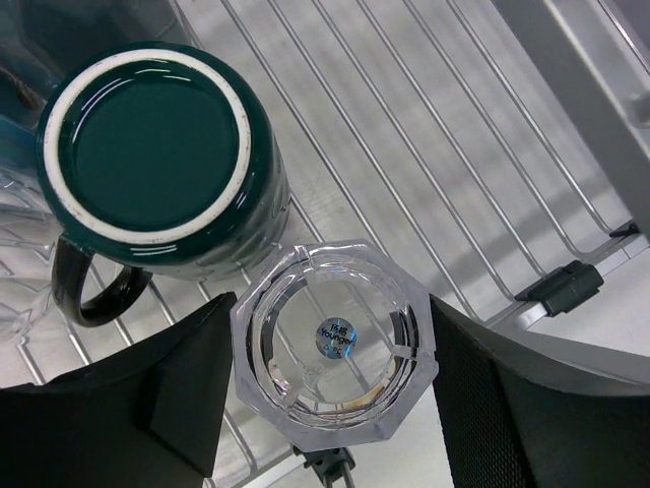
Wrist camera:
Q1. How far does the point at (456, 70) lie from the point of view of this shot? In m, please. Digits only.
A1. 0.281

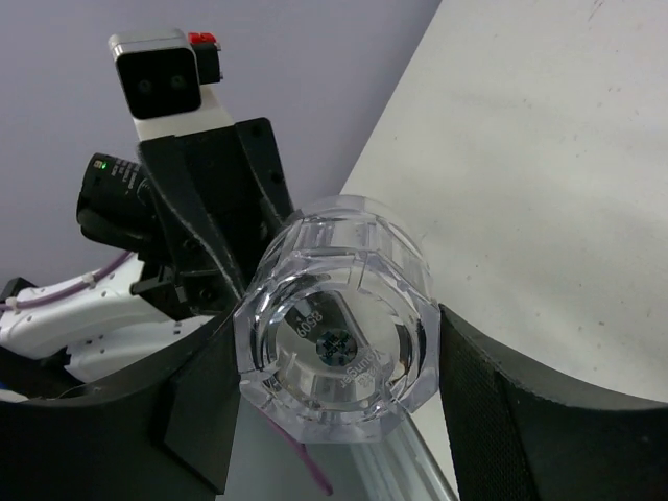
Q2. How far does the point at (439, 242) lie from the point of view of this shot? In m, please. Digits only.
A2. 0.460

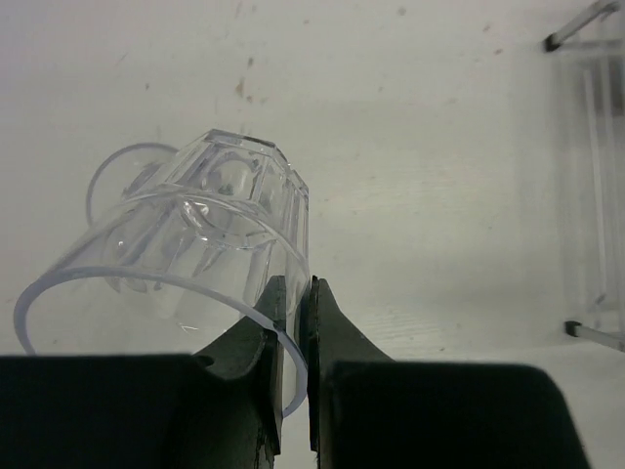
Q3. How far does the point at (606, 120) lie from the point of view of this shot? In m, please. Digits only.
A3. 0.392

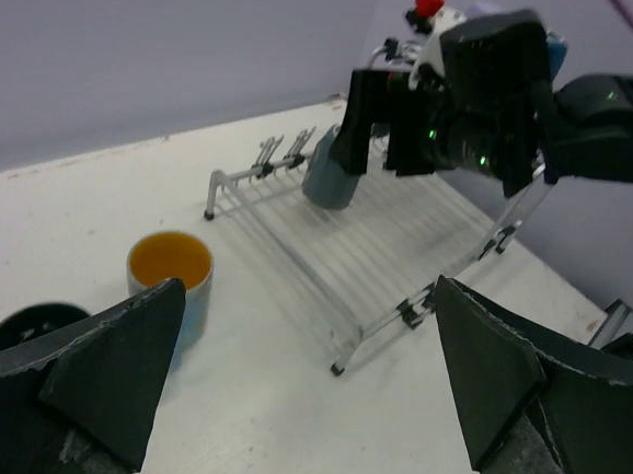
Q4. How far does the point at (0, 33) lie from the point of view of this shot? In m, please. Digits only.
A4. 0.531

